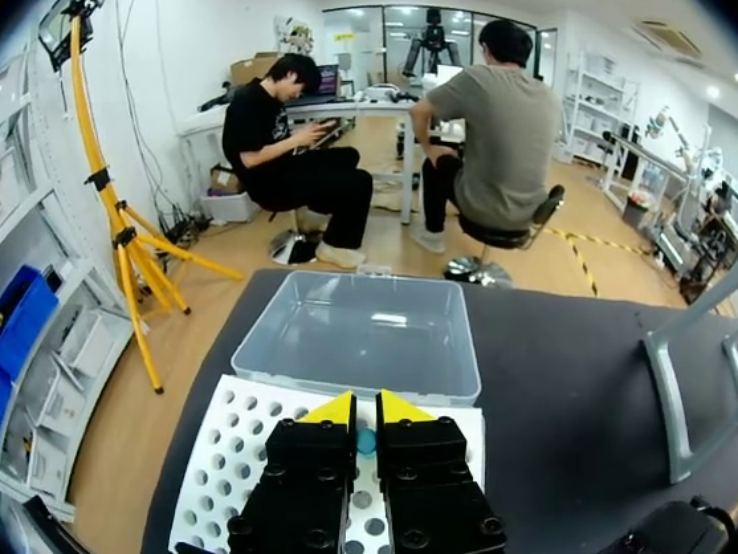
> camera to the white tip rack at (237,455) distance pls
(Unit: centimeters) A rough figure will do. Say it as you would aloud.
nine centimetres
> camera to the surface at (252,289) distance pls
(Unit: centimeters) A rough figure will do. Say it as you would aloud.
twenty-six centimetres
> camera to the surface at (424,301) distance pls
(Unit: centimeters) A rough figure will do. Say it as you would aloud.
twenty-one centimetres
> camera to the surface at (539,410) distance pls
(Unit: centimeters) A rough figure will do. Say it as you would aloud.
sixteen centimetres
